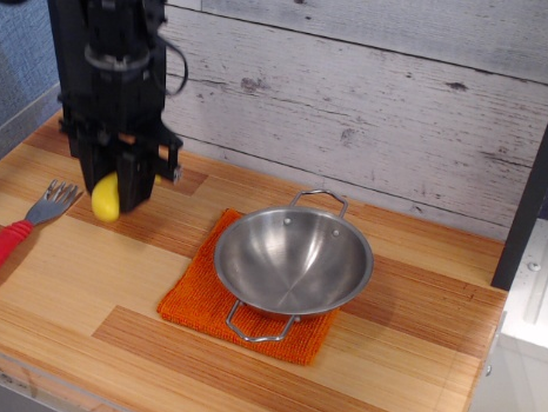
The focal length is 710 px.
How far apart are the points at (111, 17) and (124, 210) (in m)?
0.135
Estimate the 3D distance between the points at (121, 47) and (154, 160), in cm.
7.6
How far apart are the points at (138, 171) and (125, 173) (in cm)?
1.1
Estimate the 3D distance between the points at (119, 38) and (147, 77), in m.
0.038
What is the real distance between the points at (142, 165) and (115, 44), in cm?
8.1
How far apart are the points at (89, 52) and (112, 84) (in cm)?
2.3
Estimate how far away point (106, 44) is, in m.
0.435
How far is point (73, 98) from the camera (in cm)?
49.1
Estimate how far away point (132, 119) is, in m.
0.469
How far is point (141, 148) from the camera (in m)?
0.474
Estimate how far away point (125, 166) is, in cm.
47.9
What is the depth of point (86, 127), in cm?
49.1
